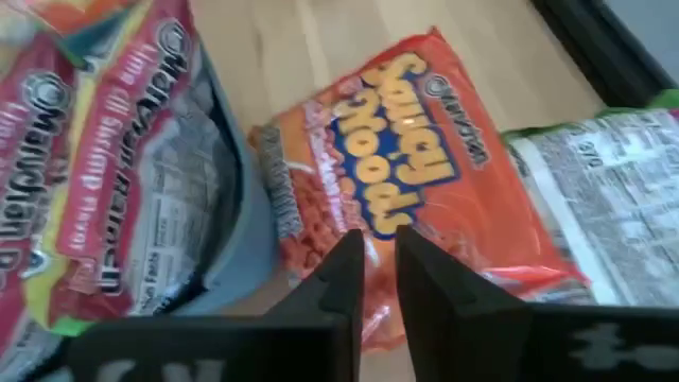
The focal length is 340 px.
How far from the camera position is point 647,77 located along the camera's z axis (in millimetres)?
179

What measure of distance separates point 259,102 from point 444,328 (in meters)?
0.198

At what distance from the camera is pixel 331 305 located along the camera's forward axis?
61mm

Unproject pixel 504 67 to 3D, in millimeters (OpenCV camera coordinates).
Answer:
(100, -75, 208)

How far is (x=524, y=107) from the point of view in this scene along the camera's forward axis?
0.641 ft

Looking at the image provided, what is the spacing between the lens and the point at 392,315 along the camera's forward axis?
124 millimetres

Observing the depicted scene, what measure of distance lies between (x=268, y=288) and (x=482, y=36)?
0.662 ft

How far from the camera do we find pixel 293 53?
24.1 centimetres

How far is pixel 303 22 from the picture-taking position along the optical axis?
0.827ft

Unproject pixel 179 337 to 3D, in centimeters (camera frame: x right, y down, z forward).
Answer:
(-1.7, 1.5, 3.6)

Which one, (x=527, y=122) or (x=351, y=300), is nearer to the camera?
(x=351, y=300)

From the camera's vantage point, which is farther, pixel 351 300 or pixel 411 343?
pixel 411 343

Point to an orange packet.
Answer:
(424, 202)

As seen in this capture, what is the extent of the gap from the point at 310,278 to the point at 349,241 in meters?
0.024

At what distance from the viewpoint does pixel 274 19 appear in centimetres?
25.8

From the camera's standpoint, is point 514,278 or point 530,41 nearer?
point 514,278

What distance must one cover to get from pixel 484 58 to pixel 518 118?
0.047 m

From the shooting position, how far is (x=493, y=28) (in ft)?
0.731
